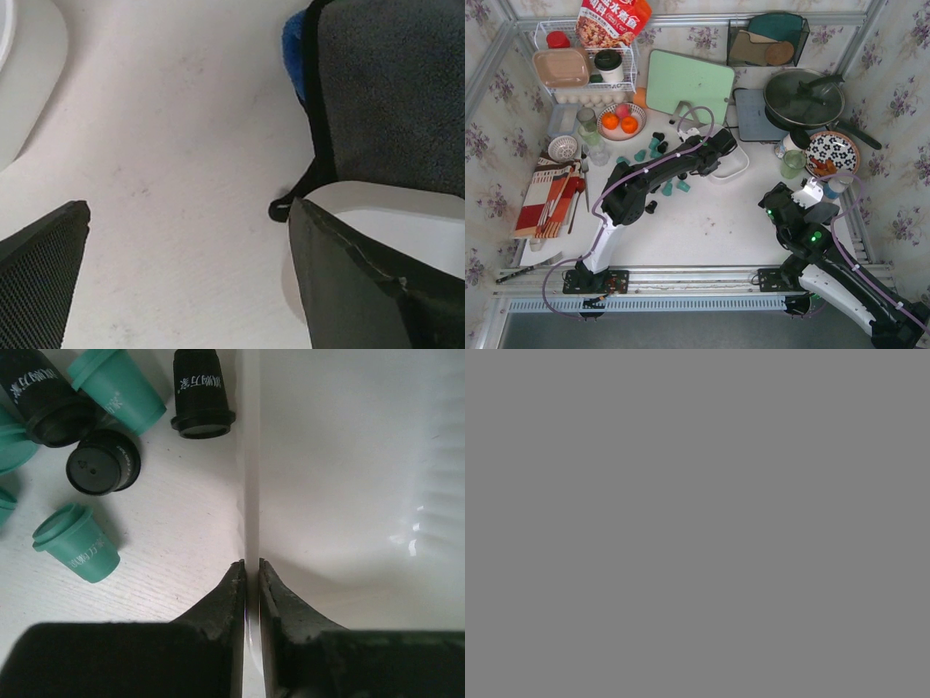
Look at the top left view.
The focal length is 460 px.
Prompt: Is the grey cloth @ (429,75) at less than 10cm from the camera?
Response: No.

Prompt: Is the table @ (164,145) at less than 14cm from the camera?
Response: No.

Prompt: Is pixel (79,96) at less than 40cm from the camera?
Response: Yes.

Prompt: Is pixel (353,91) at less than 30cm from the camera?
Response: Yes.

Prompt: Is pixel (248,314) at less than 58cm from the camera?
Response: Yes.

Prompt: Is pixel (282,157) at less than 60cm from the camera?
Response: Yes.

